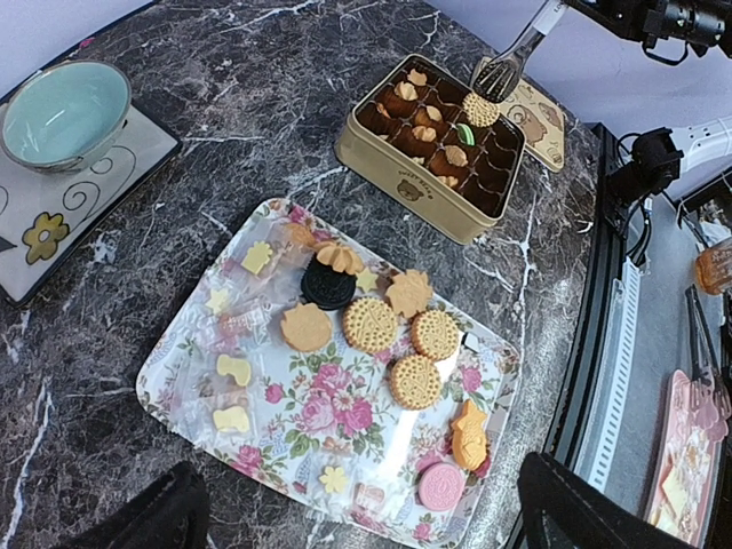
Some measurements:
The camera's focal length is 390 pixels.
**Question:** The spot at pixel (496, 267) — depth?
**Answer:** 42.0 centimetres

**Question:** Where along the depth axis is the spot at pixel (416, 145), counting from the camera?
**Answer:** 38.6 centimetres

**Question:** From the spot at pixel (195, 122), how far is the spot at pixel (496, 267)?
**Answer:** 35.8 centimetres

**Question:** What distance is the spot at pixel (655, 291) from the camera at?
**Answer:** 53.9 centimetres

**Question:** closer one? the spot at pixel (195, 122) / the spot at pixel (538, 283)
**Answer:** the spot at pixel (195, 122)

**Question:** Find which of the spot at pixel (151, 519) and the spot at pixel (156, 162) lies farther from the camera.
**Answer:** the spot at pixel (156, 162)

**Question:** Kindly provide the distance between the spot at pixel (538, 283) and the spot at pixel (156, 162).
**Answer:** 42.9 centimetres

